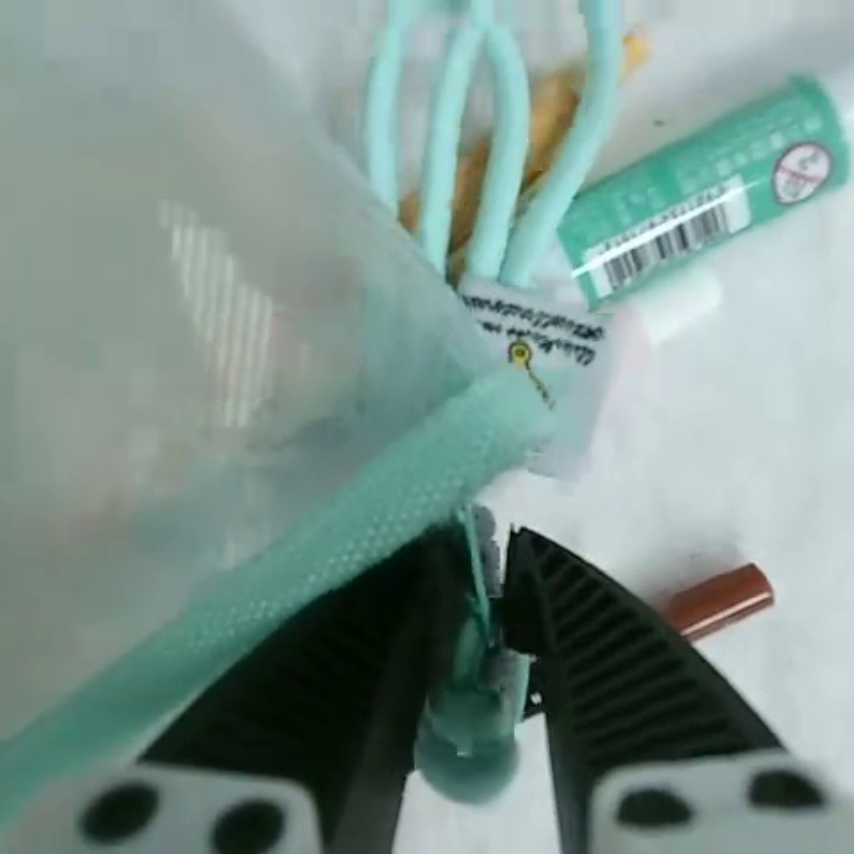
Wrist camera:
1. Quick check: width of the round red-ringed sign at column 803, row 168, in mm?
13 millimetres.
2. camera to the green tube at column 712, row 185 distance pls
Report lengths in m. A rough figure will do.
0.15 metres.
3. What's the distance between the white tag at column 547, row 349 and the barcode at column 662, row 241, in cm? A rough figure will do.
3 centimetres.
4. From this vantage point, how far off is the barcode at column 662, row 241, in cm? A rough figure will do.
15 centimetres.
